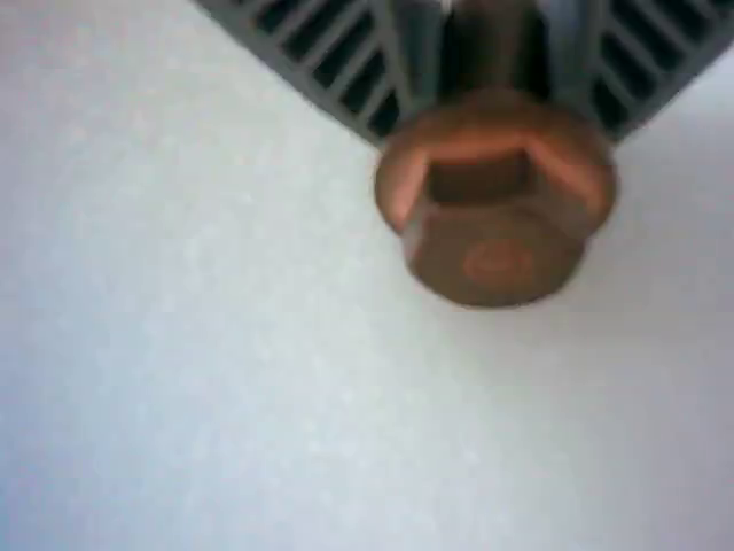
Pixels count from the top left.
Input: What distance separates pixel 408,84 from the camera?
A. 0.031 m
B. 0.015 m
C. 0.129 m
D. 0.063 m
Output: D.
